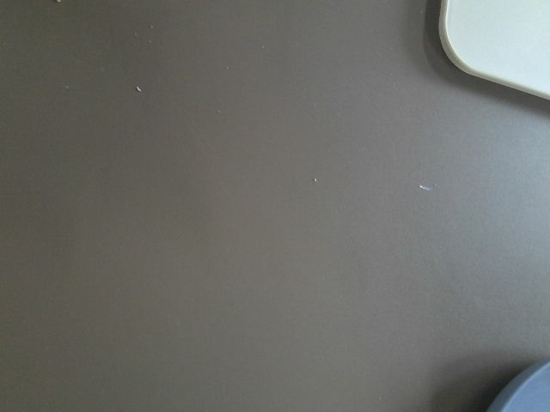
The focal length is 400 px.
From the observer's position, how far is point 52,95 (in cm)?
23.6

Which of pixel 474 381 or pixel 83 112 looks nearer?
pixel 83 112

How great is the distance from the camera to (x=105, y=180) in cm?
24.1

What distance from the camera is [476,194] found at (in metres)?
0.315

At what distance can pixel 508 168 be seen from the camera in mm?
325

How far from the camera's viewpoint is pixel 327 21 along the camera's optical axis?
0.286 meters

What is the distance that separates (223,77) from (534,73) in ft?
0.842

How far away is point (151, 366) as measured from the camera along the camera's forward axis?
24.3 cm

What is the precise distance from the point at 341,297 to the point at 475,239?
0.399 feet

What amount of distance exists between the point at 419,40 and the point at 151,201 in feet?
0.763

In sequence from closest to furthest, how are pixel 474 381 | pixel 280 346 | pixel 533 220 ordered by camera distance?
pixel 280 346 < pixel 474 381 < pixel 533 220

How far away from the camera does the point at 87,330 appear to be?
234 mm

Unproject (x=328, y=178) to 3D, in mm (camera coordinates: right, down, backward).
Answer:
(37, -21, -281)

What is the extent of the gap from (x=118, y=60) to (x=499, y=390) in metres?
0.365

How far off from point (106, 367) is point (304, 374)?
12.5 centimetres

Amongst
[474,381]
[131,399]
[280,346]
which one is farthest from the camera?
[474,381]

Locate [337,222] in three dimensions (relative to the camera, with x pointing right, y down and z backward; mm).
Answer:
(43, 10, -281)

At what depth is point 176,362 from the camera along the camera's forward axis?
9.73 inches

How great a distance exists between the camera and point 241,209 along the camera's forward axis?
26.3cm

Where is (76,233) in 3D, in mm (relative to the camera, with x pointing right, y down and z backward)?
(-117, 15, -235)

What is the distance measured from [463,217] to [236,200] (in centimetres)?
17.8

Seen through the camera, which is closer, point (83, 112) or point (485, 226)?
point (83, 112)

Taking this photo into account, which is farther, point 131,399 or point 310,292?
point 310,292
